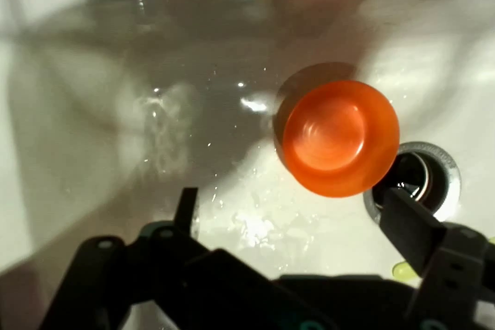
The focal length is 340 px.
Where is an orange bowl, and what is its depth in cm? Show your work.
Pixel: (340, 137)
Edges: (314, 192), (366, 84)
Size in pixels = √((366 − 314)² + (192 − 84)²) = 120 px
Physical size ≈ 12.4 cm
Distance from the camera = focal length × physical size / size in pixels = 340 × 12.4 / 120 = 35.1 cm
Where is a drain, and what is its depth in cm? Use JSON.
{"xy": [447, 181], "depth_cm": 38.5}
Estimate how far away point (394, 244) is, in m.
0.148
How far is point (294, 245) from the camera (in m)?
0.416
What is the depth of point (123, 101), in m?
0.368
